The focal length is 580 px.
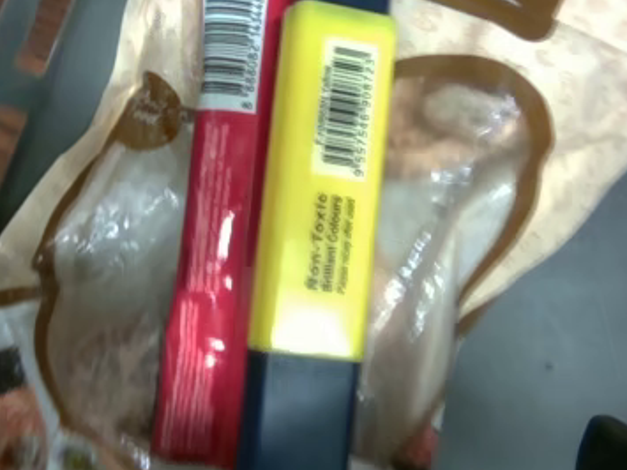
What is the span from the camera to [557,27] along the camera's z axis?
14.1cm

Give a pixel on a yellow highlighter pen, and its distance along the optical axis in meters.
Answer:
[324,193], 0.122 meters

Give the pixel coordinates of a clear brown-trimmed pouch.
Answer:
[474, 211]

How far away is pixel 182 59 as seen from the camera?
15.2 centimetres

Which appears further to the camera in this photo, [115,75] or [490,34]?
[115,75]

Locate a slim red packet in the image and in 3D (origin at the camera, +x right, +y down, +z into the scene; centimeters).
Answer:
(218, 228), at (-2.2, -0.1, 13.2)

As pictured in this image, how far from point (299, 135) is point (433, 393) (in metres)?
0.072

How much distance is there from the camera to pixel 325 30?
12.5cm

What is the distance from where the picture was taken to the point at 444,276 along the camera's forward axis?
14.5 cm

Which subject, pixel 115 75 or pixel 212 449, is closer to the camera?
pixel 212 449

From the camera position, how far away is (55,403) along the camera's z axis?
14.2 cm

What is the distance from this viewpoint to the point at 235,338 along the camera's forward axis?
0.129 metres

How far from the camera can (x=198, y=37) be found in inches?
5.77

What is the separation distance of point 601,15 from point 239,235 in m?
0.102

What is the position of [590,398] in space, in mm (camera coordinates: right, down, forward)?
(74, 44, 159)

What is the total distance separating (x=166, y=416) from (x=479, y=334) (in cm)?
8.7

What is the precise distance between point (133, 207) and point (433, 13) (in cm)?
9.0

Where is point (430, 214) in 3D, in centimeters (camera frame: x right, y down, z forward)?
(2.8, -0.5, 14.2)

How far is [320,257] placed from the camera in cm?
12.0
